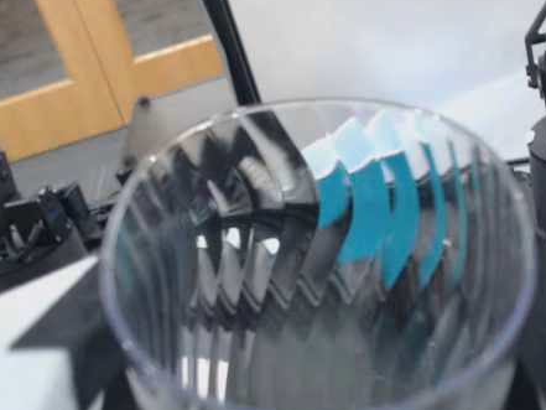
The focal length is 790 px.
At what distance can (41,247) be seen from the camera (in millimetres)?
743

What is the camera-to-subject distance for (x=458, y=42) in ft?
3.011

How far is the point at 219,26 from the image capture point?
72.9 centimetres

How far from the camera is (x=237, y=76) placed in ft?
2.468

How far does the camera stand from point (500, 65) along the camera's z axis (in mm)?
937

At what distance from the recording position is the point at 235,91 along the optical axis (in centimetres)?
76.2

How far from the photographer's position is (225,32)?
28.83 inches

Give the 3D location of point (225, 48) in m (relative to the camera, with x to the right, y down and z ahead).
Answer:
(-0.043, -0.144, 0.737)

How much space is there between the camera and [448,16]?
2.953ft

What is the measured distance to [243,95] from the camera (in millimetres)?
763
